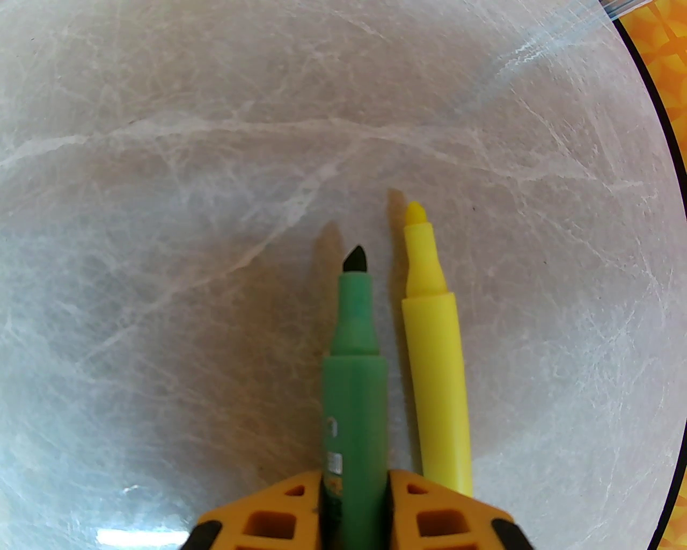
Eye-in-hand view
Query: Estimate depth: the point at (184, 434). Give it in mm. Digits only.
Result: 84
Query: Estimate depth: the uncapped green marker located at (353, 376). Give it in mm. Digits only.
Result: 77
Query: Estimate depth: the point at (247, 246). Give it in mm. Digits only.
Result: 91
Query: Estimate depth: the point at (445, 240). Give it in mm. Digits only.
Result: 108
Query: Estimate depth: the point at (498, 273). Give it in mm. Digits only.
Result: 114
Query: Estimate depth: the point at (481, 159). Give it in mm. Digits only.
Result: 115
